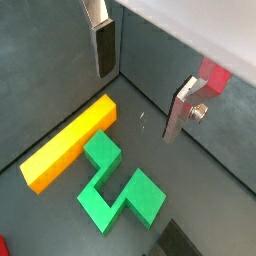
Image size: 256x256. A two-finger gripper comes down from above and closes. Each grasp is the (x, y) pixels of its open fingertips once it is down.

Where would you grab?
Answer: [[86, 226], [107, 196]]

